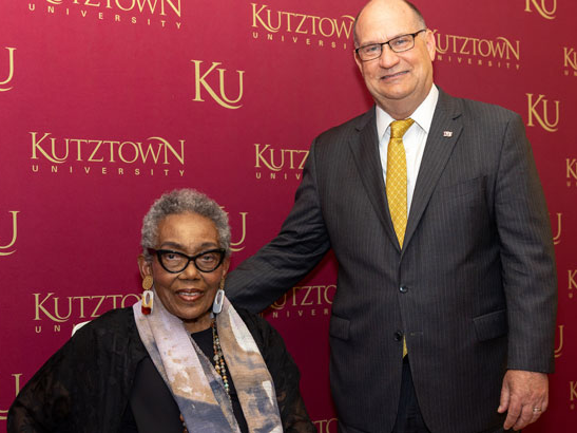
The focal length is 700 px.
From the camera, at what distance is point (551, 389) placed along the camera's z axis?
3628 mm

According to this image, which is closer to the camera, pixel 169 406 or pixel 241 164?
pixel 169 406

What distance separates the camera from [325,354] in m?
3.16

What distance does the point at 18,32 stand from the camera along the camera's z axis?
2.56 meters

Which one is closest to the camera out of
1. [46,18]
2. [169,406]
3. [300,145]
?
[169,406]

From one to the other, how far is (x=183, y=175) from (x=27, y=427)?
1264mm

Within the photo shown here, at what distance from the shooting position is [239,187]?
296cm

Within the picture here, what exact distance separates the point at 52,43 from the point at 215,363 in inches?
54.3

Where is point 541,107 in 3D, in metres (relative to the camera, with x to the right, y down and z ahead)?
(1.30, -0.56, 3.61)

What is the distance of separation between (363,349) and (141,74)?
137 centimetres

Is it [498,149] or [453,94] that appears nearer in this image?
[498,149]

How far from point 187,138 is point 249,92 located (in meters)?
0.35

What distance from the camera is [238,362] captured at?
2026 millimetres

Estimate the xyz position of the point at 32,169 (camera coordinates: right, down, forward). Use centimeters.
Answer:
(-94, -17, 258)

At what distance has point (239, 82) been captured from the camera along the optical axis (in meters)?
2.95

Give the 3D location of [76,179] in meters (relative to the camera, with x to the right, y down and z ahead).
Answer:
(-0.80, -0.14, 2.65)

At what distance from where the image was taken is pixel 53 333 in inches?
104

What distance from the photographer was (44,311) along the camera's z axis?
103 inches

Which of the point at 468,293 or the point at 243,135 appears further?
the point at 243,135

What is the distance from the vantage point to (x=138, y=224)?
2769mm

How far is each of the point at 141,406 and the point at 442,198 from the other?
1.09 metres

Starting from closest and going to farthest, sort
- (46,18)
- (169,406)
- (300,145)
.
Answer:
1. (169,406)
2. (46,18)
3. (300,145)

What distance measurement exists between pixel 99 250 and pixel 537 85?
2.34 metres
